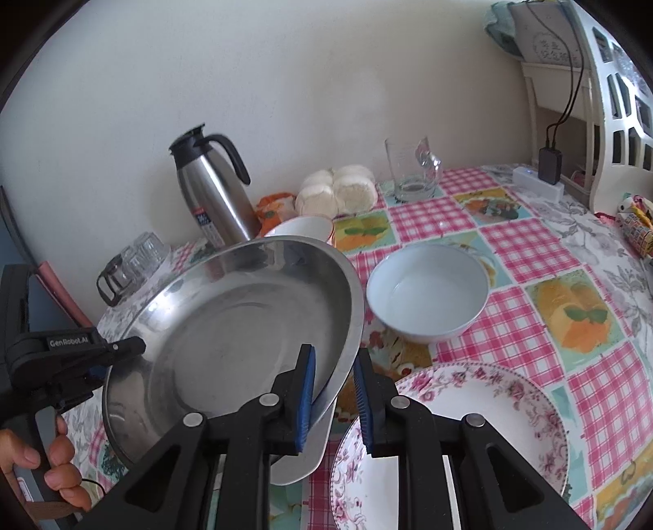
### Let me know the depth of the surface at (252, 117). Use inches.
Looks like 17.9 in.

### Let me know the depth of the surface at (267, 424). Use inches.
Looks like 2.7 in.

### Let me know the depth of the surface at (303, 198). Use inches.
Looks like 16.4 in.

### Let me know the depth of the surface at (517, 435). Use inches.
Looks like 5.1 in.

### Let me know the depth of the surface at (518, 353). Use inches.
Looks like 7.2 in.

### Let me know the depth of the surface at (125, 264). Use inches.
Looks like 19.7 in.

